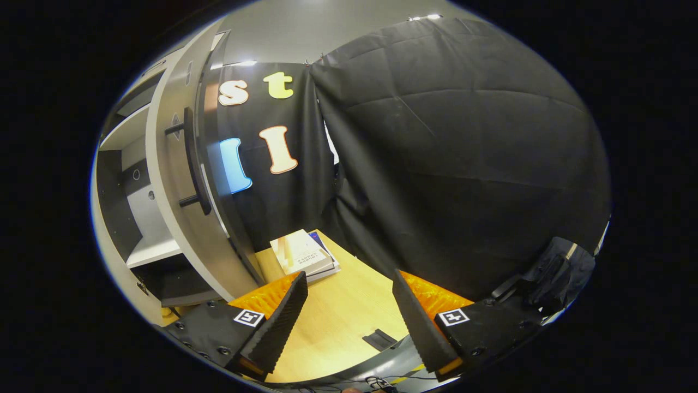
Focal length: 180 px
**Need depth of the surface at column 409, row 131 from the camera.**
594 mm

**please estimate depth for the surface at column 259, row 308**
75 mm

**Tell which is farther away: the surface at column 415, row 267 or the surface at column 339, row 143.**
the surface at column 339, row 143

**From this vantage point, how far off is the surface at column 358, row 243?**
1083 mm

**How far is the surface at column 411, row 269 from me, looking through this camera?**
798 mm

**i need the depth for the surface at column 362, row 295**
506 mm

**how far is the surface at column 259, row 308 from the surface at column 339, row 143 in real life**
974 mm

**need distance the surface at column 409, row 131 to the surface at column 415, row 267**
720 mm

